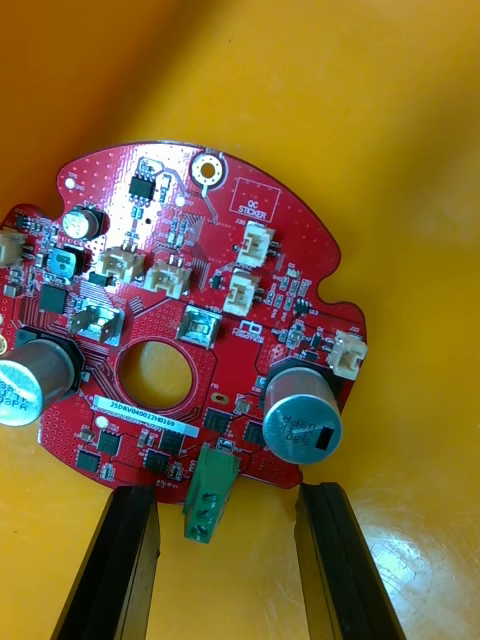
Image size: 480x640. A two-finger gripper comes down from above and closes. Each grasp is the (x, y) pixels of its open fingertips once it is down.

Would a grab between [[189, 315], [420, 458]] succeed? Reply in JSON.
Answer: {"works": true}

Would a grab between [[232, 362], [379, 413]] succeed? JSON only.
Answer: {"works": true}

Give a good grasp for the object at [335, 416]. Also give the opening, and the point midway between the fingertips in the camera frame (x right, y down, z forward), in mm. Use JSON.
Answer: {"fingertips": [[246, 353], [365, 425]], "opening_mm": 32, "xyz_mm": [17, 18, 89]}

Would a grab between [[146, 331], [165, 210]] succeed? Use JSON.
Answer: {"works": true}

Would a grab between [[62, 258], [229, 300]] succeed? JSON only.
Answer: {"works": false, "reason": "blocked"}

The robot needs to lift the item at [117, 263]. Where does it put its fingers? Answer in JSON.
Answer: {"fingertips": [[133, 328], [161, 208]]}

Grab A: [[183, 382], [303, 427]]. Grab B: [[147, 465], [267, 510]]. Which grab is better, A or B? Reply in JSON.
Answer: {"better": "B", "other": "misses"}

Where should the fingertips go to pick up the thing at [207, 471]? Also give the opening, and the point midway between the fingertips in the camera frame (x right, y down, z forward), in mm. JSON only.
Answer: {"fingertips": [[150, 459], [266, 506]], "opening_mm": 32, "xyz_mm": [-5, 44, 99]}

